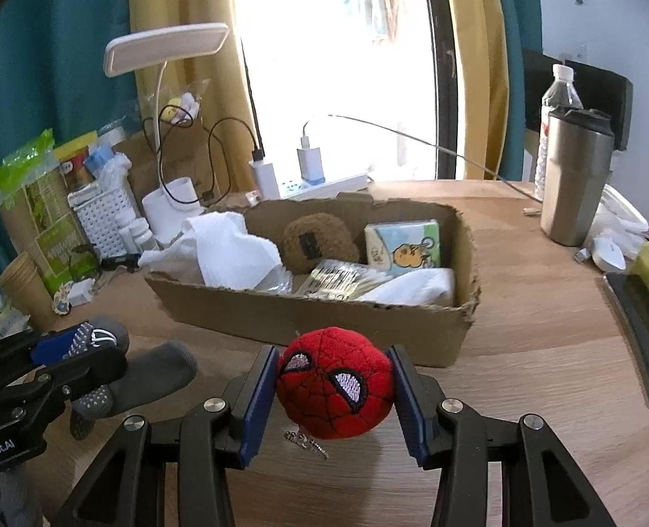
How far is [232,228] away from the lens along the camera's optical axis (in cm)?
25.0

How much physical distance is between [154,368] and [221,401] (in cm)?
6.8

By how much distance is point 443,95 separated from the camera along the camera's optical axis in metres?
0.960

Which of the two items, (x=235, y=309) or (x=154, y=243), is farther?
(x=154, y=243)

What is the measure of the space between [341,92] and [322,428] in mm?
1858

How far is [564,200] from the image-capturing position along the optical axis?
0.233 meters

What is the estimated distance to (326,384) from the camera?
3.81 inches

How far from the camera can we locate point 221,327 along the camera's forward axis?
0.751 feet

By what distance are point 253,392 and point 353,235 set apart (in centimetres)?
20.6

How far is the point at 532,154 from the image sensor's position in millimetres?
871

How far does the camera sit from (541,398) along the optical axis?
0.138 meters

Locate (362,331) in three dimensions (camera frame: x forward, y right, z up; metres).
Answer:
(0.168, 0.023, -0.041)

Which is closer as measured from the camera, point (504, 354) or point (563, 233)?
point (504, 354)

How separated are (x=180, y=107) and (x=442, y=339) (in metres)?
0.510

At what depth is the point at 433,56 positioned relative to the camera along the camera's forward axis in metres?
0.875

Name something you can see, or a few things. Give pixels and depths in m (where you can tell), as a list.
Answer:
- desk lamp (166, 54)
- steel tumbler (574, 178)
- tissue pack (403, 245): 0.232 m
- red spider-face plush ball (334, 385): 0.096 m
- box (318, 319): 0.171 m
- brown plush (320, 243): 0.252 m

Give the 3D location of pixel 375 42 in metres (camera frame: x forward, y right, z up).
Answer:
(1.237, 0.276, 1.270)

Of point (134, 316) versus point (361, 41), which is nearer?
point (134, 316)
